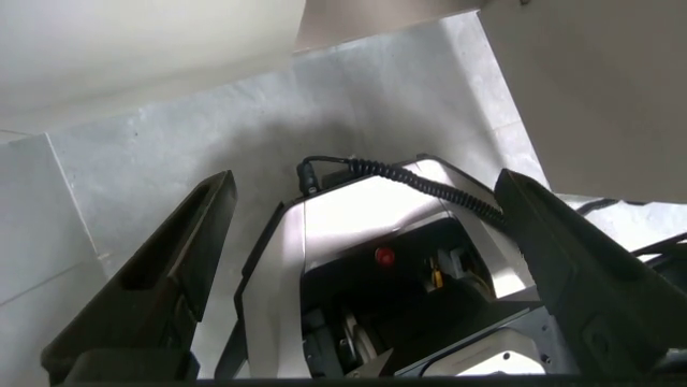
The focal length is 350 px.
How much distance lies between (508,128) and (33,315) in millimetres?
936

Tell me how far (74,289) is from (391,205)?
529 millimetres

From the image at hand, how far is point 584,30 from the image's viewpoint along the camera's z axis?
47.4cm

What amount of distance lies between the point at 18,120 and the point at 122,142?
0.544 ft

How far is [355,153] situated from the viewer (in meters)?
0.730

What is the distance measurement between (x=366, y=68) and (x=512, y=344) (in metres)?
0.554

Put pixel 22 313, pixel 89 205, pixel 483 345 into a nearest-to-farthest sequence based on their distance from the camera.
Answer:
1. pixel 483 345
2. pixel 22 313
3. pixel 89 205

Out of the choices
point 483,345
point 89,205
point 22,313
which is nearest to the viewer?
point 483,345

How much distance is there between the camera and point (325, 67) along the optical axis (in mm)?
683

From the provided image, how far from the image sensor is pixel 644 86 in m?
0.432

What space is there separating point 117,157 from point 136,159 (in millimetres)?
32

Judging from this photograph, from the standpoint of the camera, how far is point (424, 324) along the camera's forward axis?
1.230 ft

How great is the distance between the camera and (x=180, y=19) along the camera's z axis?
31.0 cm

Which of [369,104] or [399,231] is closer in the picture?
[399,231]

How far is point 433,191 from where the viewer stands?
0.498m

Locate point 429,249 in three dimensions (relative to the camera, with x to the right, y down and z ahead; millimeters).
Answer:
(128, 75, 507)

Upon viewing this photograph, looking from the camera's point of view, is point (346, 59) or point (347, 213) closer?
point (347, 213)

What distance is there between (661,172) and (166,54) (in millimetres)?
635

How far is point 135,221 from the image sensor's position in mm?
657

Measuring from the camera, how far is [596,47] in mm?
468

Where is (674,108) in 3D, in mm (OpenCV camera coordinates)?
(396, -107, 411)

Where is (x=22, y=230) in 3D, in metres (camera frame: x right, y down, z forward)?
(-0.455, 0.046, 0.495)

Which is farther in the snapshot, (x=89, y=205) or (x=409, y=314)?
(x=89, y=205)
